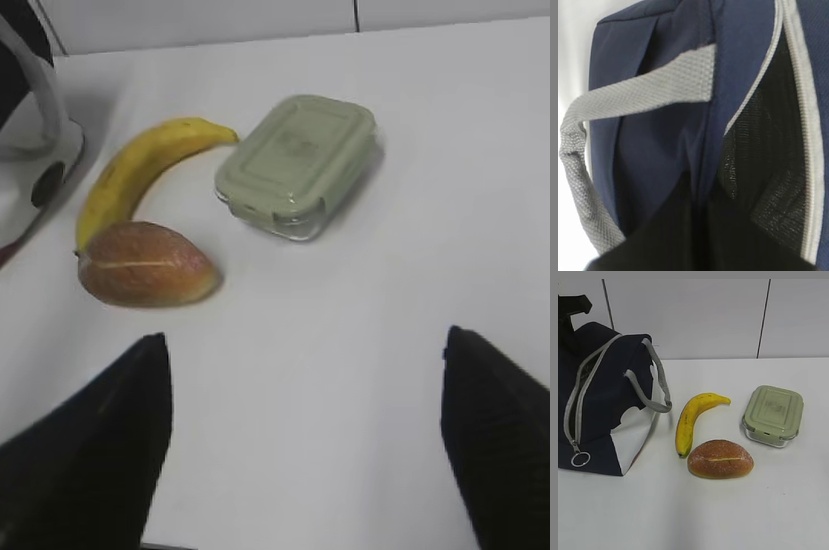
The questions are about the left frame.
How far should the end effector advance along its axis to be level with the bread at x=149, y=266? 286 mm
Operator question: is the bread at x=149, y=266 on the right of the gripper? nope
